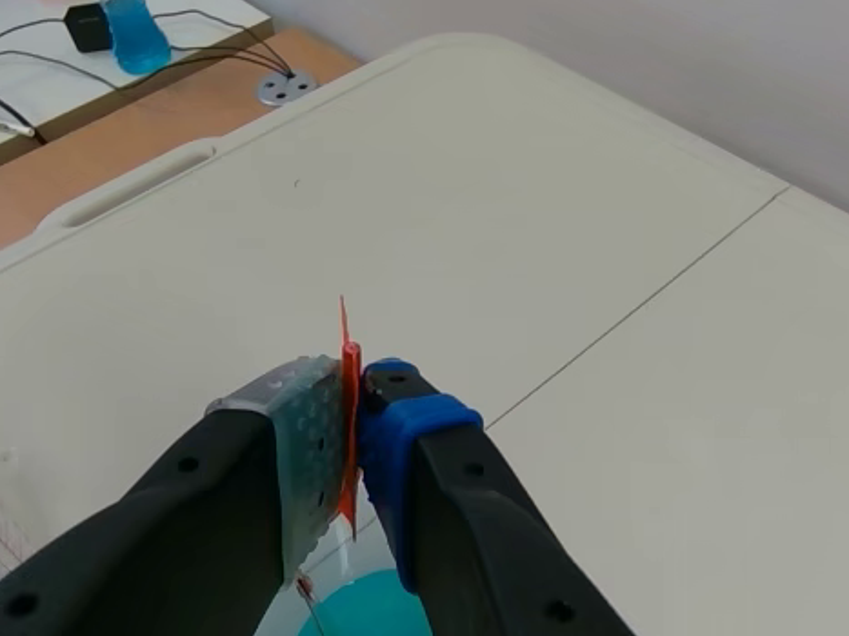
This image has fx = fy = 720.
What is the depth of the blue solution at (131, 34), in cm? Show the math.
Actual size: about 5.9 cm
Edge pixels: (113, 44), (155, 23)
Apparent size = sqrt((155 - 113)^2 + (44 - 23)^2) = 47 px
Depth = focal length * actual size / apparent size = 720 * 5.9 / 47 = 90.4 cm
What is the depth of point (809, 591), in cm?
26.5
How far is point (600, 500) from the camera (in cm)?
29.3
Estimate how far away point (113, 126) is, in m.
0.845
